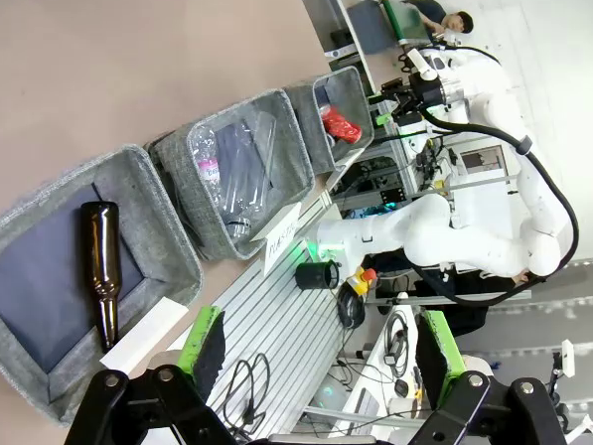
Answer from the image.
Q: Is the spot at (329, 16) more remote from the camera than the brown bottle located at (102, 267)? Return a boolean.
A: true
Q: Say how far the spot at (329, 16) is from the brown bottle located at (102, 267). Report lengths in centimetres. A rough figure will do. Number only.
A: 352
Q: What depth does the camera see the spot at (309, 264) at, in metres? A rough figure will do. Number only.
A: 1.04
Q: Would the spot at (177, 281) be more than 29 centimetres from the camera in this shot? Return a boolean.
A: true
